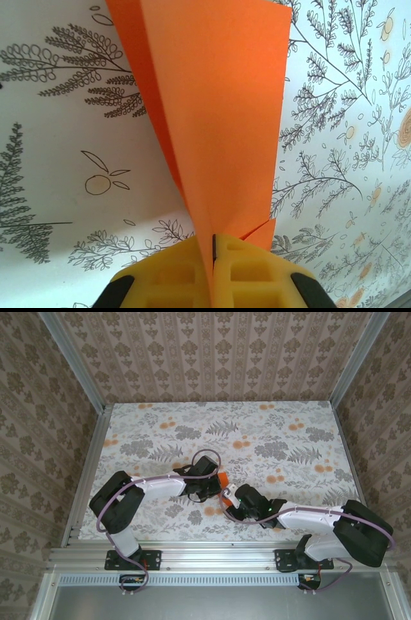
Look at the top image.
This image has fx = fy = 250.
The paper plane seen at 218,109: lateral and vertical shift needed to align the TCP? Right: 0.1 inches and up: 1.7 inches
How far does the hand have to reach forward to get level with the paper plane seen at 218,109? 1.2 inches
